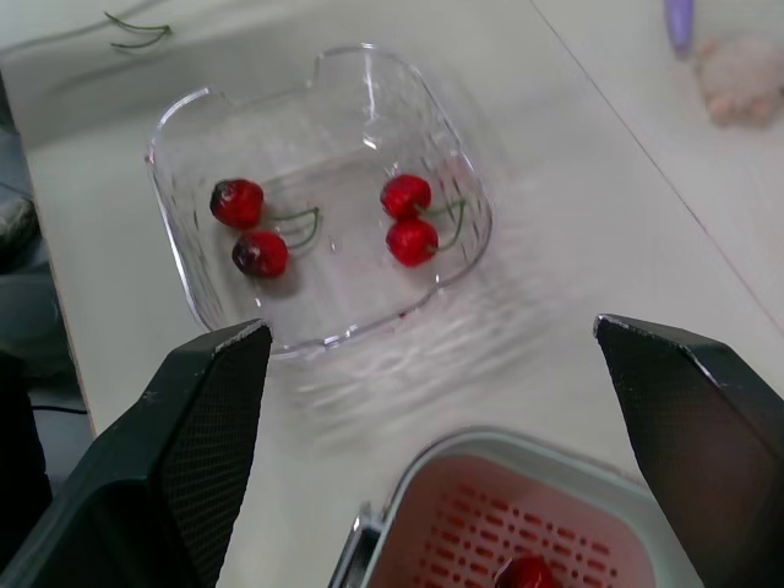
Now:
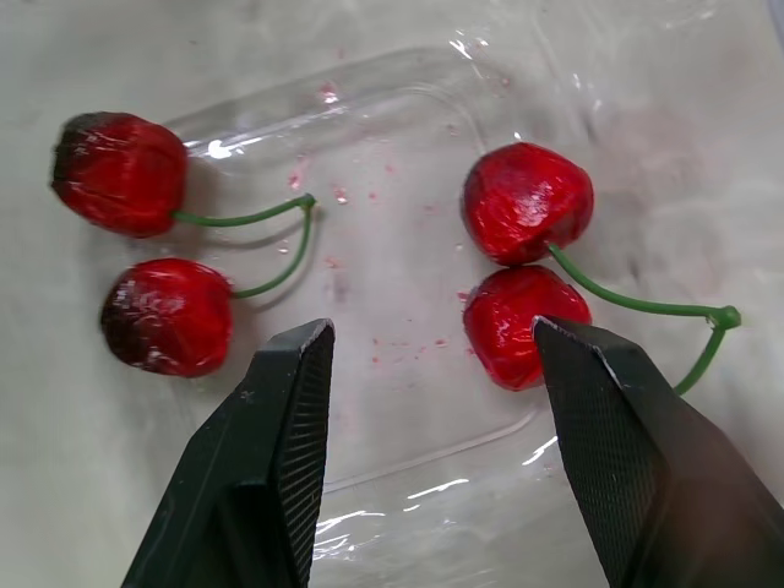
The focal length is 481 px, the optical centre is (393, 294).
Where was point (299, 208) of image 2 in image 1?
[312, 213]
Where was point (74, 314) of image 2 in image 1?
[211, 268]
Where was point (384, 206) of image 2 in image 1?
[348, 210]
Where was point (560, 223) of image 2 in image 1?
[416, 197]
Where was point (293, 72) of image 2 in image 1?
[305, 163]
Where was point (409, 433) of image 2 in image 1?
[370, 300]
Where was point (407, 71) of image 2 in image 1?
[353, 158]
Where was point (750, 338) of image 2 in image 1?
[514, 244]
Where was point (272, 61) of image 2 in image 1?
[295, 160]
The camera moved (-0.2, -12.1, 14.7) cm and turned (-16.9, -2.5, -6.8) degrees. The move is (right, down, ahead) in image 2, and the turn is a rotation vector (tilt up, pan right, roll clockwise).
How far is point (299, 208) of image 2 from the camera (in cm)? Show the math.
Same point in image 1: (312, 213)
Lens distortion: small
Without the rotation = (312, 213) rotated by (16.9, 2.5, 6.8) degrees = (346, 47)
Parallax in y = 47 − 208 = -161 px
Pixels from centre = 47 − 294 = -247 px
Depth = (focal length × move down − pixels from centre × move ahead) ÷ parallax = (481 × (-12.1) − (-247) × 14.7) ÷ (-161) = (-5820.1 − (-3630.9)) ÷ (-161) = -2189.2 ÷ (-161) = 13.6 cm
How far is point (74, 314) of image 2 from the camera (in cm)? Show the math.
Same point in image 1: (211, 268)
Lens distortion: small
Without the rotation = (211, 268) rotated by (16.9, 2.5, 6.8) degrees = (236, 99)
Parallax in y = 99 − 314 = -215 px
Pixels from centre = 99 − 294 = -195 px
Depth = (focal length × move down − pixels from centre × move ahead) ÷ parallax = (481 × (-12.1) − (-195) × 14.7) ÷ (-215) = (-5820.1 − (-2866.5)) ÷ (-215) = -2953.6 ÷ (-215) = 13.7 cm
